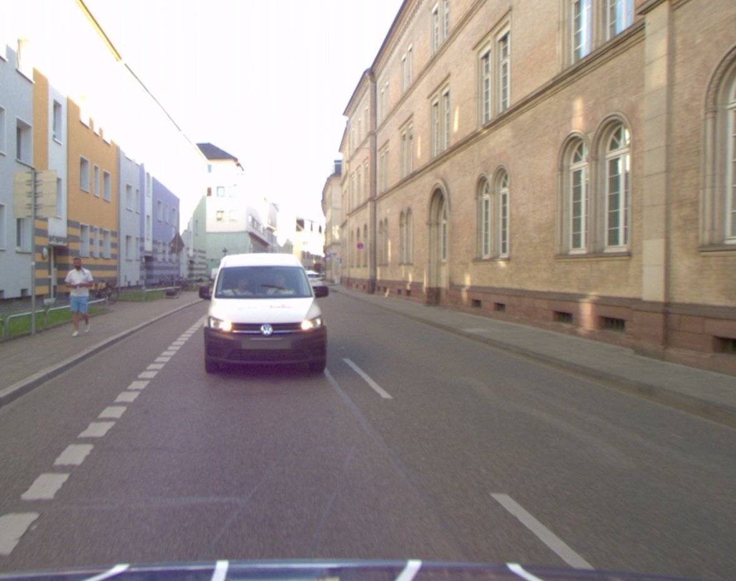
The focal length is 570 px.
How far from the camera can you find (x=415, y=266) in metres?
27.7

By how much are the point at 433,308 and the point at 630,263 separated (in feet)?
39.6

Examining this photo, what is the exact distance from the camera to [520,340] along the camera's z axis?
14121 mm

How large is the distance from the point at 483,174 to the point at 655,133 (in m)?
8.62

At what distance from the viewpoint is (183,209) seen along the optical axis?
4291 centimetres

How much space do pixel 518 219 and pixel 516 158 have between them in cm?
171

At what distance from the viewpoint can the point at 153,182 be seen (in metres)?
33.4

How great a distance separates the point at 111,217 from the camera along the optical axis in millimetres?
25174

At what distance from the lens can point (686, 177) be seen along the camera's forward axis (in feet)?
33.9

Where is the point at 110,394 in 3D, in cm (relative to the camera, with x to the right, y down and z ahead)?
(-342, 140, 696)

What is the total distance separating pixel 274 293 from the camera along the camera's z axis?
996cm

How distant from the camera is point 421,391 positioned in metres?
8.16

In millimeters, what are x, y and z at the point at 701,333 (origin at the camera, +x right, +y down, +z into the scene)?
(4654, 611, 9947)

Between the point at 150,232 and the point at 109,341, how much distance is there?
943 inches

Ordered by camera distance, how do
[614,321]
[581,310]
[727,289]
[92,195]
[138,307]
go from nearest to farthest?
[727,289], [614,321], [581,310], [138,307], [92,195]

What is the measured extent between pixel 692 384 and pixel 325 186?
232 feet

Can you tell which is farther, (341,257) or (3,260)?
(341,257)

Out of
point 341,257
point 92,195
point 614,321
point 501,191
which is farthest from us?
point 341,257

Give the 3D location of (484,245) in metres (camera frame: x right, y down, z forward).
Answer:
(3.42, -1.48, 19.95)

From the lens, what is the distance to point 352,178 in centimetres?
4480

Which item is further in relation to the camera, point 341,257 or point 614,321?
point 341,257

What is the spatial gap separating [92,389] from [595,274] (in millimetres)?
10405
